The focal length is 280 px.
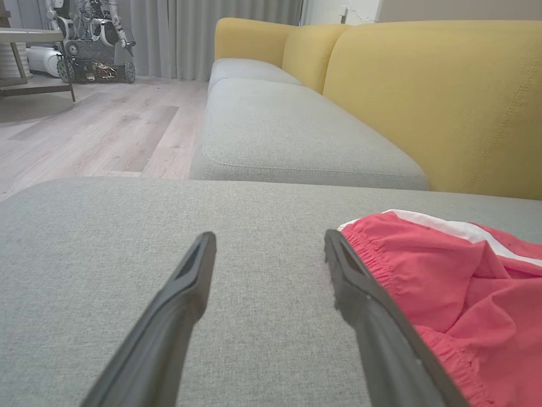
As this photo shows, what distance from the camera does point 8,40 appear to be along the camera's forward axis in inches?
55.22

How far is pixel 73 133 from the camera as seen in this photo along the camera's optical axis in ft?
4.876

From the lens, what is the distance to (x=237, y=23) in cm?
252.7

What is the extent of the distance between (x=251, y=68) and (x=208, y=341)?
6.790ft

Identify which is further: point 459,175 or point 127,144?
point 127,144

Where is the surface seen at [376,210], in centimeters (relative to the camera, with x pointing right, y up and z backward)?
(14.1, -1.0, -36.8)

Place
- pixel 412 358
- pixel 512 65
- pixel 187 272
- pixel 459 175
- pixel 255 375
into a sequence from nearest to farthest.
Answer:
pixel 412 358 < pixel 187 272 < pixel 255 375 < pixel 512 65 < pixel 459 175

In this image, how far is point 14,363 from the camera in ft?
0.525

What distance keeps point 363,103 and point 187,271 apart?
1.136m

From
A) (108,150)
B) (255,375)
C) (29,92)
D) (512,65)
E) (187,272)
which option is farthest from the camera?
(29,92)

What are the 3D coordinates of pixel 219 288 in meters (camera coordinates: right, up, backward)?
(-0.043, -0.071, -0.226)

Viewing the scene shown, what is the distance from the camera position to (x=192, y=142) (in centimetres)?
157.9

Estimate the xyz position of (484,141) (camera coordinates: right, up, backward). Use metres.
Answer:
(0.457, 0.133, -0.587)

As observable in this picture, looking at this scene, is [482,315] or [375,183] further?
[375,183]

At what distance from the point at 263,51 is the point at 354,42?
1616 mm

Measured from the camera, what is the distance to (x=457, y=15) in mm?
1068

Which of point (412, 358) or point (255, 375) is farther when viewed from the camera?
point (255, 375)

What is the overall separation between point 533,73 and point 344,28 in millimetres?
1159

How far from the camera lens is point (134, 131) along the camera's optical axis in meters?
1.624

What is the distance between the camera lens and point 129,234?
10.93 inches

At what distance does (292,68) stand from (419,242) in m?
2.231

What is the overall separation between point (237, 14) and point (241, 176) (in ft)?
10.999

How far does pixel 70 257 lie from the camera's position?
0.795 feet
